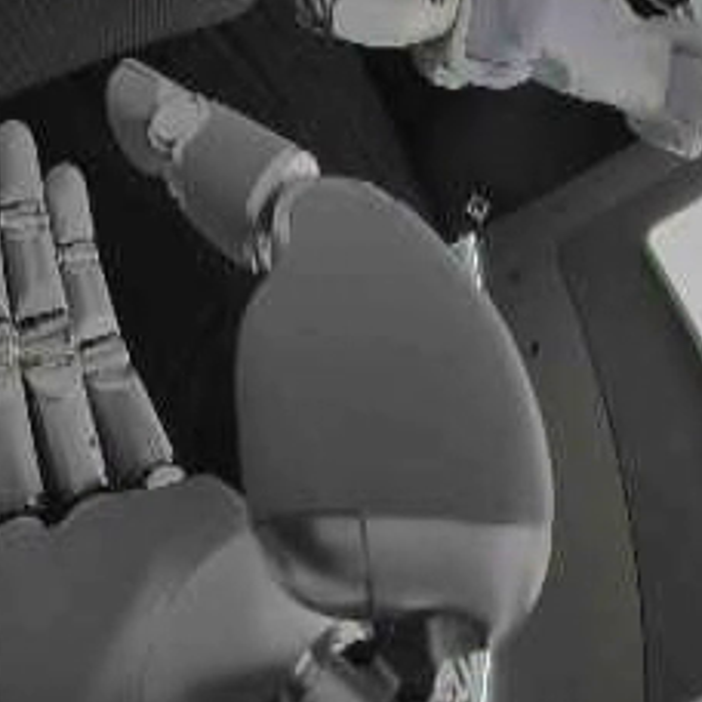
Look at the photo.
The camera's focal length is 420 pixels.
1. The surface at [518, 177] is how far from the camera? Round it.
275 cm.
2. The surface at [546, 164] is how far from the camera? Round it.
263 cm.
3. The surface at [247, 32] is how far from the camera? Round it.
135 cm.
